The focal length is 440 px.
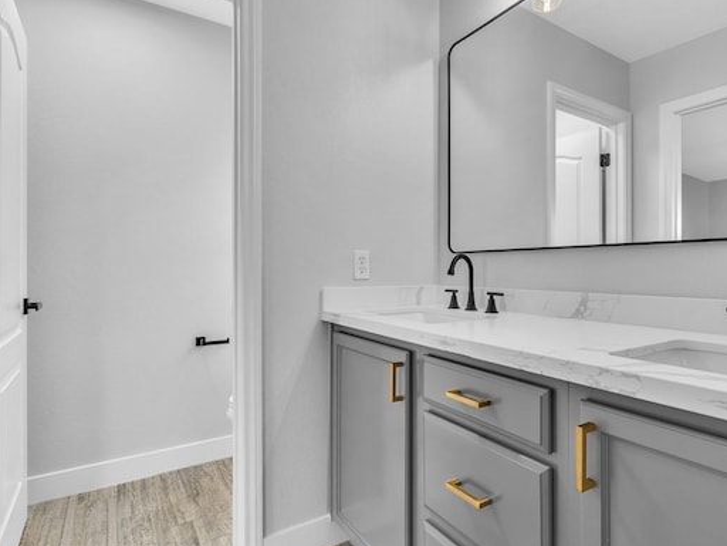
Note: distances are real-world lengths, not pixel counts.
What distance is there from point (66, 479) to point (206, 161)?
1.68 metres

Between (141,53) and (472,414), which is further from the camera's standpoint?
(141,53)

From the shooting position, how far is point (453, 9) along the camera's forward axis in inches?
73.7

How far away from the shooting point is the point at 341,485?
5.16ft

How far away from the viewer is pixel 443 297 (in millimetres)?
1887

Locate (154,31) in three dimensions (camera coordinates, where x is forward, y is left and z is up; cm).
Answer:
(231, 107, 124)

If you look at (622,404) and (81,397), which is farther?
(81,397)

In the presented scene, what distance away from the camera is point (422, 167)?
1886mm

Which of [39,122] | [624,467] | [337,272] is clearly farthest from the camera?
[39,122]

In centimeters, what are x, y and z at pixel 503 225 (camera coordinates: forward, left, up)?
(166, -54, 18)

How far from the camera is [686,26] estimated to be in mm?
1132

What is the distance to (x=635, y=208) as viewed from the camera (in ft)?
4.05

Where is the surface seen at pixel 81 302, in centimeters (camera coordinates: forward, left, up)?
(213, 133, -14)

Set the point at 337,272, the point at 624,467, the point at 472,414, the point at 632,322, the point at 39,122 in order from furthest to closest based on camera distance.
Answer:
the point at 39,122
the point at 337,272
the point at 632,322
the point at 472,414
the point at 624,467

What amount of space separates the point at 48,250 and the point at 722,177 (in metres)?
2.55

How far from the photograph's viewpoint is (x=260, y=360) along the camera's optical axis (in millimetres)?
1516

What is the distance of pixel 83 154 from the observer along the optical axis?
213 cm

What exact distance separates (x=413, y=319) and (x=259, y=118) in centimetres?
90

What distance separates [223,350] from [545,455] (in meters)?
2.02

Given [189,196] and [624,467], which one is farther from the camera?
[189,196]

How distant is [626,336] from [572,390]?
1.25 ft

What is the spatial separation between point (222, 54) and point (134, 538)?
2.37 m

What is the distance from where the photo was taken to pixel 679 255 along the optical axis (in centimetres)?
115
